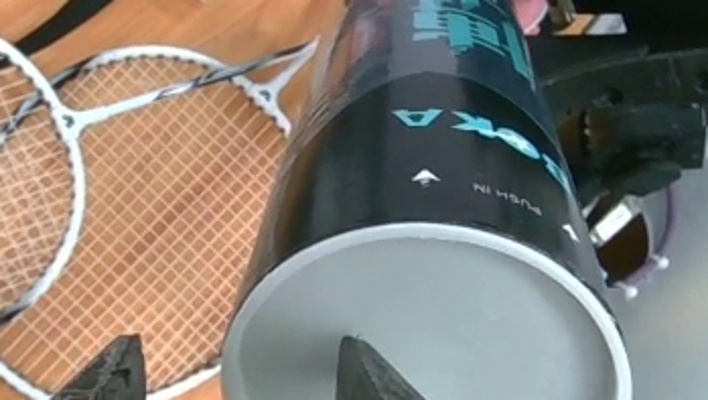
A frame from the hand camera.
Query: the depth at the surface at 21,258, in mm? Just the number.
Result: 481
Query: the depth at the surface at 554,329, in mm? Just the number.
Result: 140
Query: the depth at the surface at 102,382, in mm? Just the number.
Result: 112
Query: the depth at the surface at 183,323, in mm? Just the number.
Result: 517
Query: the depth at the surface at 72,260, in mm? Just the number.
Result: 498
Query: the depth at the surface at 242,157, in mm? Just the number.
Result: 571
